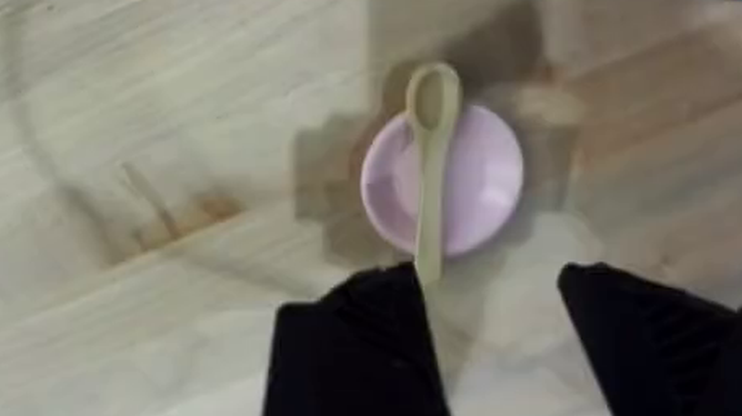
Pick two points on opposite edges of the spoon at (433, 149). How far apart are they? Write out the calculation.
True span ≈ 10.5 cm
Edge pixels: (433, 64), (433, 281)
Apparent span = 281 − 64 = 217 px
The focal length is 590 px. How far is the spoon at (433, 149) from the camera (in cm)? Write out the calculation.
Depth = focal length × true span / apparent span = 590 × 10.5 / 217 = 28.5 cm
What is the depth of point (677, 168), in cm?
30.9
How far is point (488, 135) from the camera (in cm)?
28.3
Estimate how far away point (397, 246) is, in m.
0.30
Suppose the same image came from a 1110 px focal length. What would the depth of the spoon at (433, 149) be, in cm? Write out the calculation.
Depth = focal length × true span / apparent span = 1110 × 10.5 / 217 = 53.7 cm
